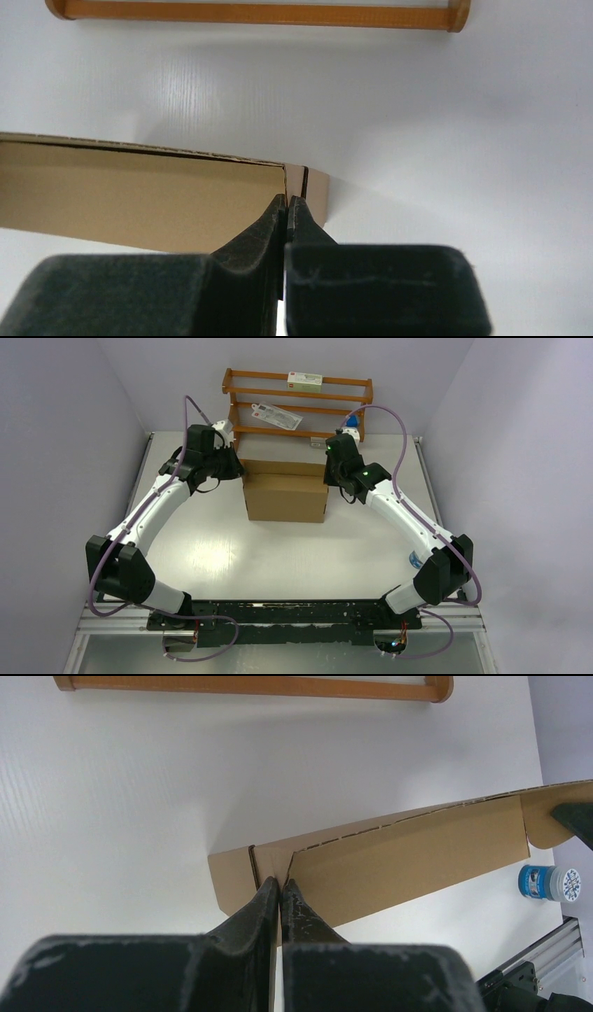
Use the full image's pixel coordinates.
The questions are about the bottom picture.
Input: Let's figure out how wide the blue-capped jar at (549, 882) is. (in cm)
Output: From the image, the width of the blue-capped jar at (549, 882) is estimated at 6.1 cm.
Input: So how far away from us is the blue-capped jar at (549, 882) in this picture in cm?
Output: Seen from the camera, the blue-capped jar at (549, 882) lies at a depth of 53.6 cm.
